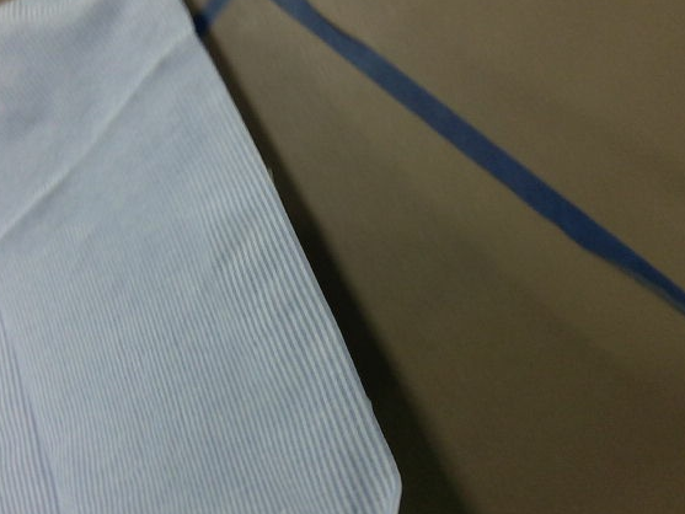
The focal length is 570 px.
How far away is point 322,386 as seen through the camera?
0.209 m

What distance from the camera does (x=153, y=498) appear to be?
0.232 meters

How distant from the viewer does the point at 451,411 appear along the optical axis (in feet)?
0.672

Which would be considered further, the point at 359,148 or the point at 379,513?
the point at 359,148

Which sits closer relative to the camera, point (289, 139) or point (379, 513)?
point (379, 513)

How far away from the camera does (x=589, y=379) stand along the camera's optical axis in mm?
191

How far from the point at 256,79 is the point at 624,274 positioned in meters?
0.165

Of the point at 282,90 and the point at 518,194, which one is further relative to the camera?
the point at 282,90

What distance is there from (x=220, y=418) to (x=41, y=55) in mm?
201

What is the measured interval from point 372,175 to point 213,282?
0.079 metres

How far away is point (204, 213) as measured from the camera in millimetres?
241

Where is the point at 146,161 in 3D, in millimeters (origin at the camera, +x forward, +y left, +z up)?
(256, 88, 43)

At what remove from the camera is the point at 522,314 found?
0.200 meters

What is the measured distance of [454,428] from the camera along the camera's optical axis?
204mm

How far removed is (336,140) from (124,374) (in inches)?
5.30

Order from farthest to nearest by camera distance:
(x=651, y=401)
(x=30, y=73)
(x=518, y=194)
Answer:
(x=30, y=73)
(x=518, y=194)
(x=651, y=401)

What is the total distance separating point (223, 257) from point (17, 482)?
0.144 metres

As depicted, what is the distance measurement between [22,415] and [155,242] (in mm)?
104

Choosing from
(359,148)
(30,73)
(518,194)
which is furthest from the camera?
(30,73)

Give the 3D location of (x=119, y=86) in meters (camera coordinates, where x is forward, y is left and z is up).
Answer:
(0.268, 0.105, 0.080)

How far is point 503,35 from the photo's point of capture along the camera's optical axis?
21.2cm

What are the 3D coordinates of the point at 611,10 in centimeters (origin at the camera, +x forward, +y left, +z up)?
(20.0, -9.5, 8.7)

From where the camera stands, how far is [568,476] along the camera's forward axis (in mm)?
190
